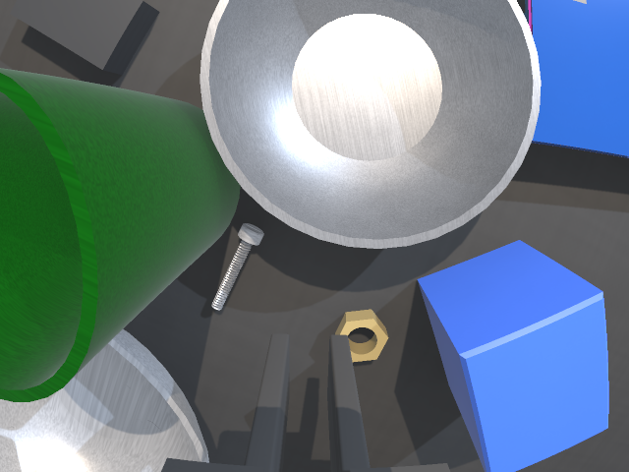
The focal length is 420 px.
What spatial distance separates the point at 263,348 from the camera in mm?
184

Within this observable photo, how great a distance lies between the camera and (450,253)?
0.170 metres

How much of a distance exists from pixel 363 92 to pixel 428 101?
26mm

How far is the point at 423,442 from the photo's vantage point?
0.193 m

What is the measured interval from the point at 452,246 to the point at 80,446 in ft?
0.746

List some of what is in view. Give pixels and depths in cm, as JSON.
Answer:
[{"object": "mug", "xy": [18, 226], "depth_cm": 11.6}, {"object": "block", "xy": [521, 353], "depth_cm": 10.7}, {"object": "bowl", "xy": [371, 111], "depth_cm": 15.5}, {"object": "nut", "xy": [369, 346], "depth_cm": 17.6}, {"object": "bolt", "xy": [237, 262], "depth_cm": 16.8}]

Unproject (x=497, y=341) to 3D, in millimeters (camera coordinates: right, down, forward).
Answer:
(51, 29, 108)

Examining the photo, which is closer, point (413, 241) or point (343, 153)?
point (413, 241)

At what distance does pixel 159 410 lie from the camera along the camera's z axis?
19.0 cm

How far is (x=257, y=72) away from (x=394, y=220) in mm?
72

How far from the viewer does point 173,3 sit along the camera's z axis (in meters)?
0.151

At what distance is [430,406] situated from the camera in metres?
0.188

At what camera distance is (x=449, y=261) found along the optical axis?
171 mm

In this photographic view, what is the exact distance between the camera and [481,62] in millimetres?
138

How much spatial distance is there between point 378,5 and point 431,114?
0.154ft

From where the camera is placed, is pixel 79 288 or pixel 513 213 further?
pixel 513 213

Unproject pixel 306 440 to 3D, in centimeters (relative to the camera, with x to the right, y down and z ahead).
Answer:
(-0.4, 10.2, 19.5)

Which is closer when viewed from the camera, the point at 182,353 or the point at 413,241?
the point at 413,241
